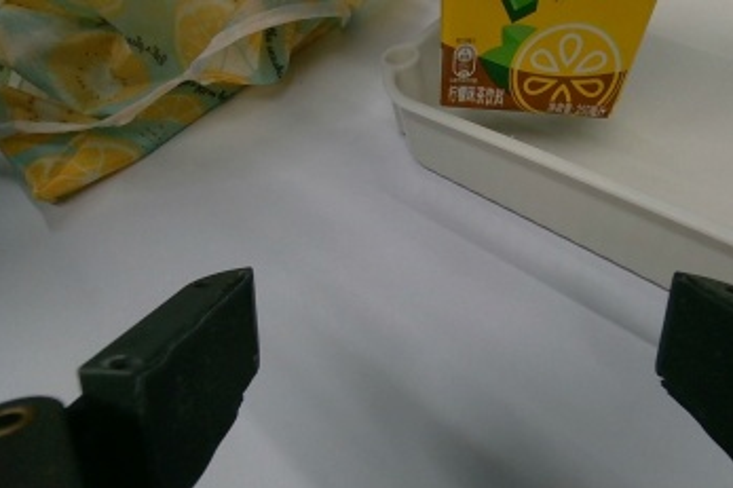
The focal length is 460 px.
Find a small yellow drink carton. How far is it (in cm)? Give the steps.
Pixel: (537, 53)
Edges: (442, 59), (632, 59)
Span in the image = 632 - 442 = 190 px
Physical span ~ 6.3 cm
Distance from the camera = focal length * physical span / span in the image = 460 * 6.3 / 190 = 15.3 cm
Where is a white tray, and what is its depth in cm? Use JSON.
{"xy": [702, 184], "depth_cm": 17.2}
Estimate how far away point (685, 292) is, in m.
0.09
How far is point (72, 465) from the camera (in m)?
0.05
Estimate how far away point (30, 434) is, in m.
0.05
